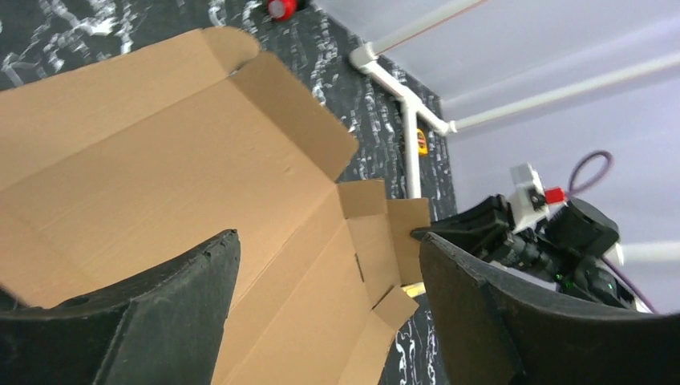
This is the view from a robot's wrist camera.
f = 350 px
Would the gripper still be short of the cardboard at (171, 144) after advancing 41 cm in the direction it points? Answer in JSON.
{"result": false}
